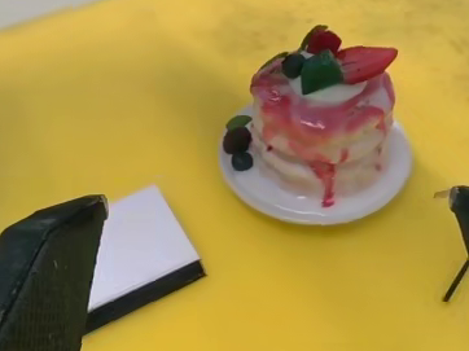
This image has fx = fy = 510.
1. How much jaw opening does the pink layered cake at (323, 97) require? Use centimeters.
I'd say 7.6 cm.
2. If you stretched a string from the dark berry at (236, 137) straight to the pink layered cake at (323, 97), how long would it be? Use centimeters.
Looks like 7.1 cm.
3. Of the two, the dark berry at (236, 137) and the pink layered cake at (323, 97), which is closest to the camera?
The closer one is the pink layered cake.
